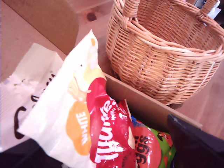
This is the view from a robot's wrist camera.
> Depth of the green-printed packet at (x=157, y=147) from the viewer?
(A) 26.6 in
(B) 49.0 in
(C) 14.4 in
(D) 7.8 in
D
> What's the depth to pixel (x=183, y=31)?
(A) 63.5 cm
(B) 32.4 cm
B
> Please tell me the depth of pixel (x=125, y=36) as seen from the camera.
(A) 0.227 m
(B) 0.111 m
A
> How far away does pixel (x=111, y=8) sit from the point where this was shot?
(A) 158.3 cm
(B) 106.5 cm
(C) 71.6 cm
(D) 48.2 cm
D
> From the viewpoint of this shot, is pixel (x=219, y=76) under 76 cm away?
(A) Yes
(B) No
A
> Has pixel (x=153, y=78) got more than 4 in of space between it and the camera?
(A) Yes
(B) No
A
